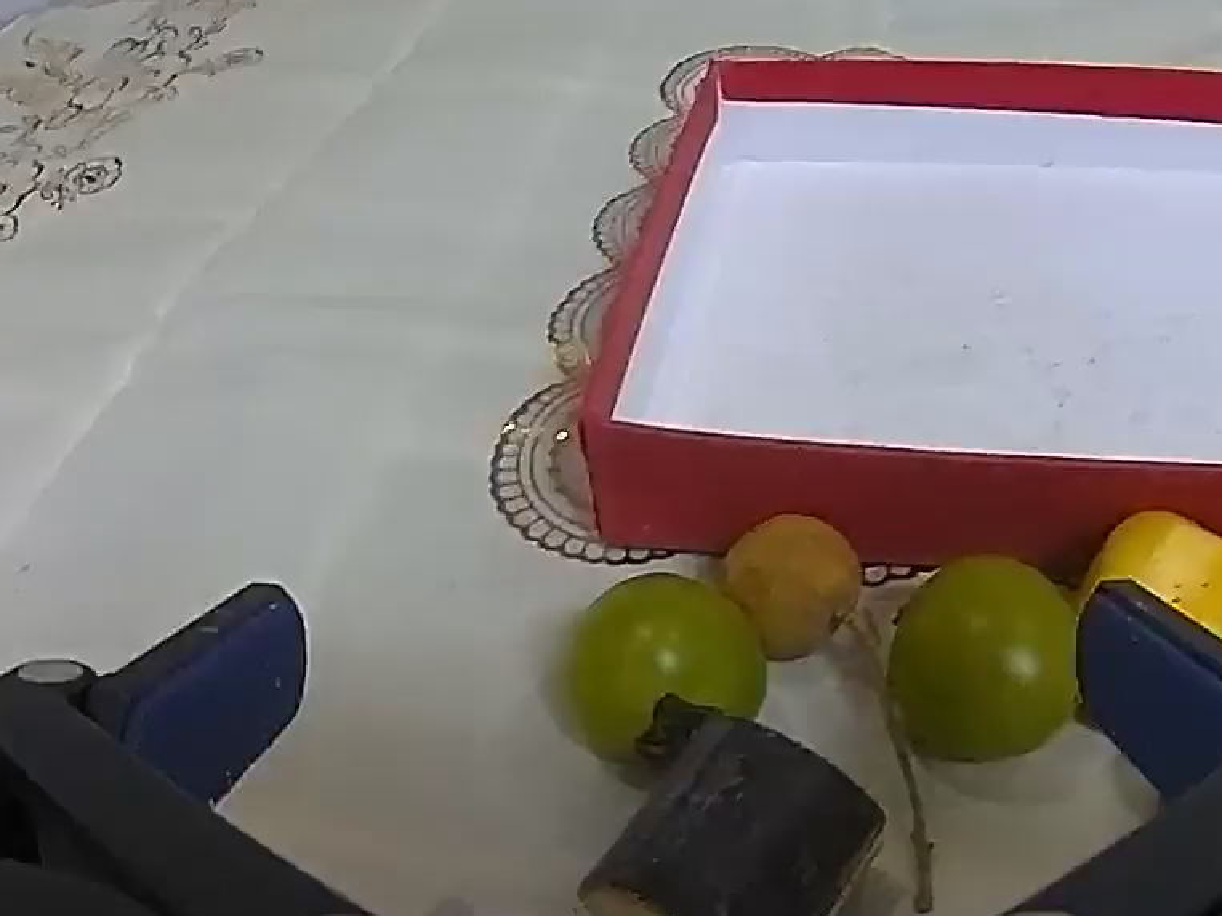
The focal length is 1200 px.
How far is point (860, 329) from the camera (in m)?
0.308
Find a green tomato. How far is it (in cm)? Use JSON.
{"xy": [665, 633], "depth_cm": 19.4}
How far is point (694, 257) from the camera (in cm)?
33.7
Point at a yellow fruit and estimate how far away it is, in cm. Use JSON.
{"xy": [1206, 575], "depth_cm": 19.9}
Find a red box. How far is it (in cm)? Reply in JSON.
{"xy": [958, 308], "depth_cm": 31.3}
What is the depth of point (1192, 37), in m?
0.474
